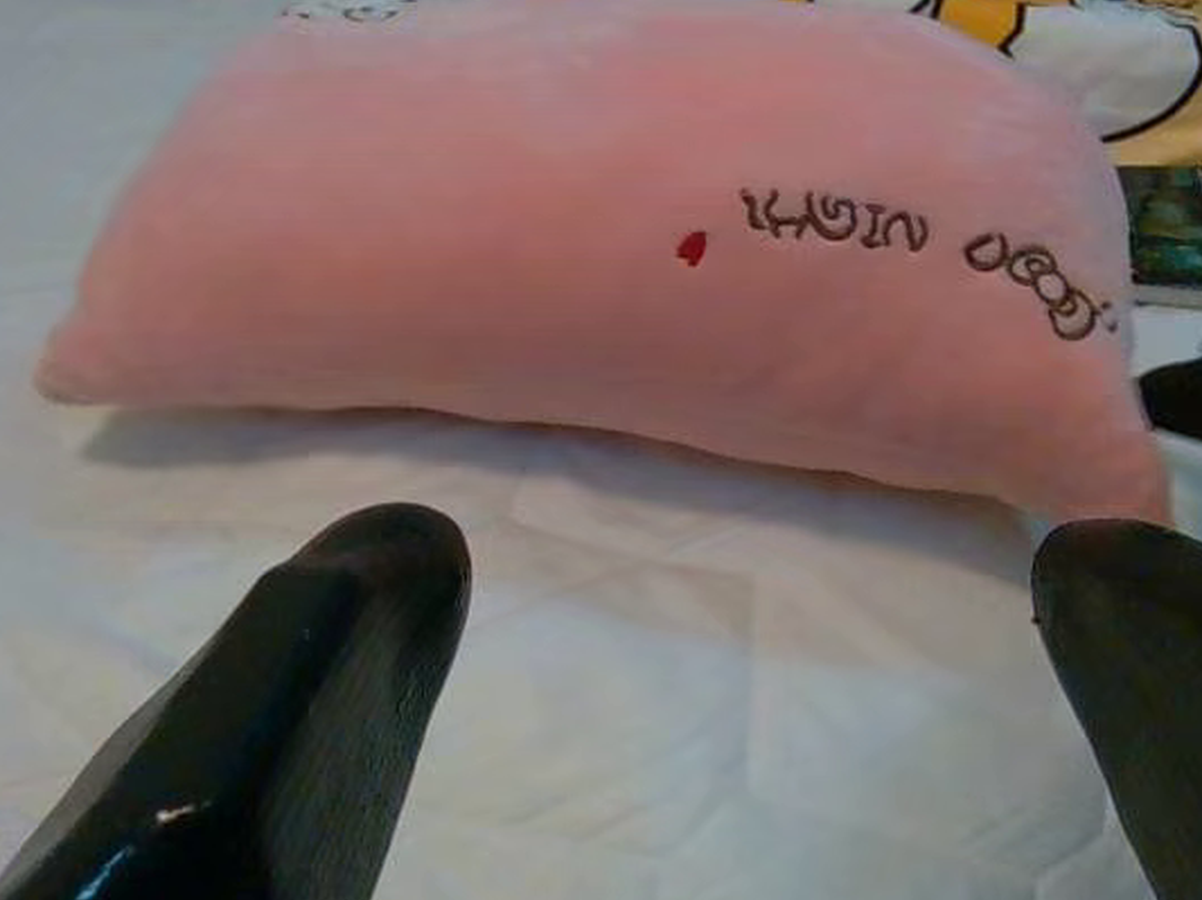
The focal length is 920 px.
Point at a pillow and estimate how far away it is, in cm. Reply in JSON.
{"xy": [797, 235], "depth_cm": 26.5}
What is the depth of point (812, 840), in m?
0.245
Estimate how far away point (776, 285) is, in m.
0.269
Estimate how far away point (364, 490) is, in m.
0.320
